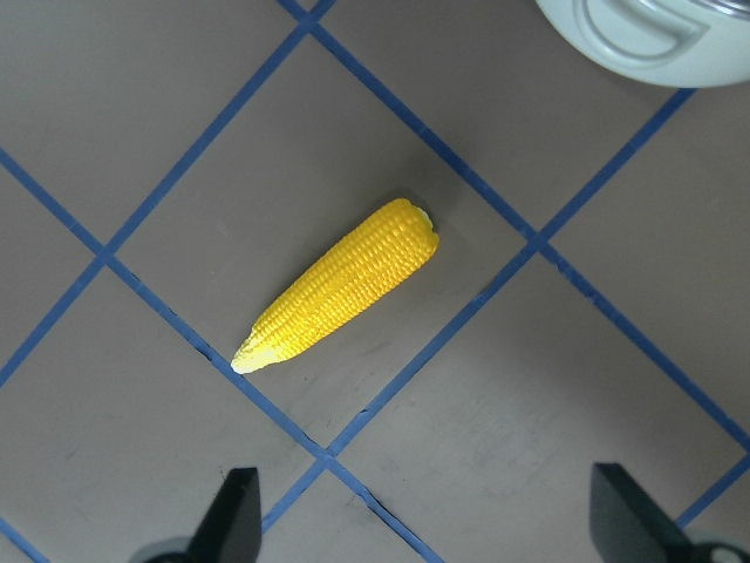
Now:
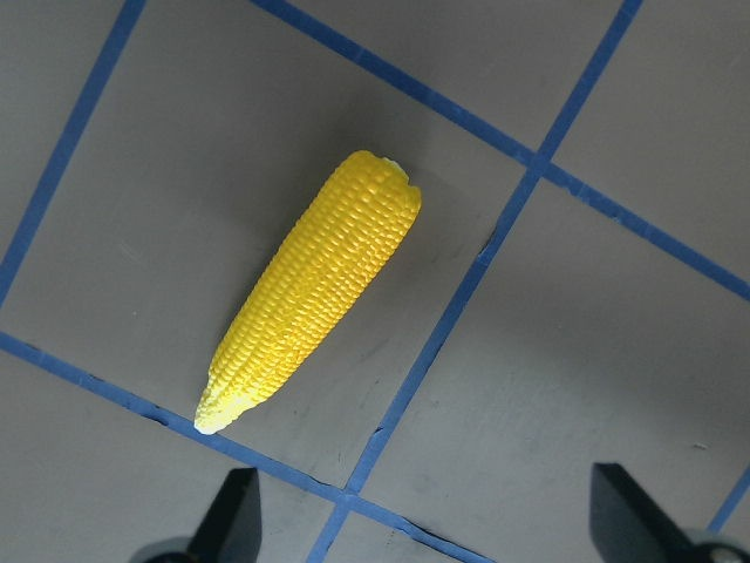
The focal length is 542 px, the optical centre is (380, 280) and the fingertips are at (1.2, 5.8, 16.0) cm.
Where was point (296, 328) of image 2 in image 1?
[322, 311]
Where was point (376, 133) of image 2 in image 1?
[421, 189]
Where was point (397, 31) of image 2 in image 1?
[454, 119]
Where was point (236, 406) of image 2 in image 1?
[264, 357]
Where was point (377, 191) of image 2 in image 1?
[405, 230]
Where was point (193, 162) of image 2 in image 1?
[284, 177]
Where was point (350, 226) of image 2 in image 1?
[379, 249]
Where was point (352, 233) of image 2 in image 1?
[379, 255]
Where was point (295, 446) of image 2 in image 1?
[299, 404]
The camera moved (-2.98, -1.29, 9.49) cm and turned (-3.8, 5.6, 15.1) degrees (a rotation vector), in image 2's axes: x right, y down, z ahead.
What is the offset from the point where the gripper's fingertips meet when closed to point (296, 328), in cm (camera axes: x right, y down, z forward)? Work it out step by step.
Match in image 1: (322, 311)
Lens distortion: small
Without the rotation = (322, 311) rotated by (3.8, -5.6, -15.1) degrees = (274, 297)
Shift in y = 297 − 328 = -31 px
Pixels from centre = 297 − 280 = 17 px
Depth = (focal length × move down − pixels from centre × move ahead) ÷ shift = (542 × (-1.29) − 17 × 9.49) ÷ (-31) = (-699.18 − 161.33) ÷ (-31) = -860.51 ÷ (-31) = 27.8 cm
Right of the camera = (x − centre x) × depth ÷ focal length = (296 − 380) × 27.8 ÷ 542 = -4.3 cm
Down from the camera = (y − centre y) × depth ÷ focal length = (328 − 280) × 27.8 ÷ 542 = 2.5 cm
From the fingertips = (right, down, depth) − fingertips = (-4.3, 2.5, 27.8) − (1.2, 5.8, 16.0) = (-5.5, -3.3, 11.8) cm
Would closing now pinch that exact spot? no
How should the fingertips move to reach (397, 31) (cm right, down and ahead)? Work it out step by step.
Match in image 1: (454, 119)
Lens distortion: small
Without the rotation = (454, 119) rotated by (3.8, -5.6, -15.1) degrees = (352, 73)
Shift in x = 352 − 397 = -45 px
Pixels from centre = 352 − 380 = -28 px
Depth = (focal length × move right − pixels from centre × move ahead) ÷ shift = (542 × (-2.98) − (-28) × 9.49) ÷ (-45) = (-1615.16 − (-265.72)) ÷ (-45) = -1349.44 ÷ (-45) = 30.0 cm
Right of the camera = (x − centre x) × depth ÷ focal length = (397 − 380) × 30.0 ÷ 542 = 0.9 cm
Down from the camera = (y − centre y) × depth ÷ focal length = (31 − 280) × 30.0 ÷ 542 = -13.8 cm
From the fingertips = (right, down, depth) − fingertips = (0.9, -13.8, 30.0) − (1.2, 5.8, 16.0) = (-0.3, -19.6, 14.0) cm
Would closing now pinch that exact spot? no
